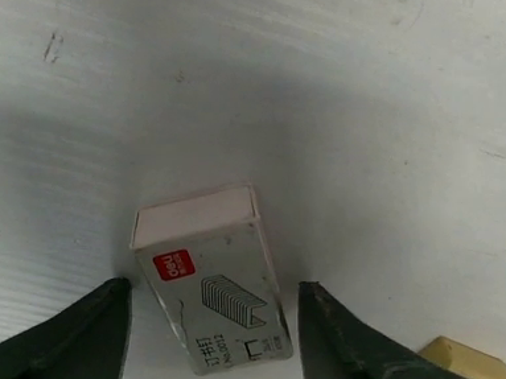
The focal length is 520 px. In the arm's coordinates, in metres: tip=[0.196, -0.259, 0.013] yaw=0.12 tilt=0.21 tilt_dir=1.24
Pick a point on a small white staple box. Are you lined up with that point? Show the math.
Small white staple box: pixel (212, 295)
Going straight down, the gripper lands at: (211, 291)
Offset right in the picture ≈ -0.001 m
Offset up in the picture ≈ 0.012 m
Picture right, in the arm's axes = (cos(yaw), sin(yaw)) = (cos(0.12), sin(0.12)) = (0.993, 0.120)
Picture up, in the arm's axes = (-sin(yaw), cos(yaw)) = (-0.120, 0.993)
Move = offset right × picture right + offset up × picture up = -0.001 × (0.993, 0.120) + 0.012 × (-0.120, 0.993) = (-0.002, 0.012) m
Goal = tip + move = (0.196, -0.259) + (-0.002, 0.012) = (0.194, -0.247) m
Distance to move = √((-0.002)² + 0.012²) = 0.012 m
Lined up (within 0.02 m)? 0.012 < 0.02, so yes
